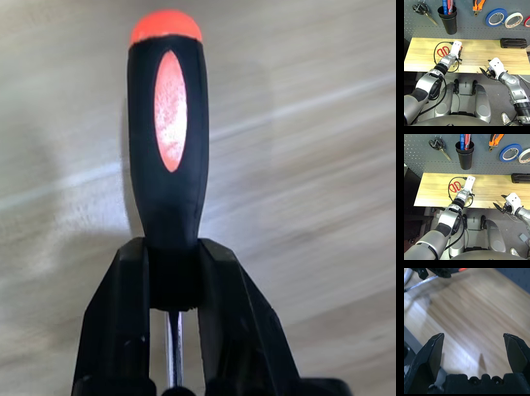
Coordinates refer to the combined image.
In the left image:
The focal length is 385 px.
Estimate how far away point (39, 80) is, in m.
0.153
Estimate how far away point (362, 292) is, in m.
0.146
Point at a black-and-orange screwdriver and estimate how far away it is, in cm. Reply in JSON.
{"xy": [167, 143], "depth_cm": 11.1}
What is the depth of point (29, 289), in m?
0.146
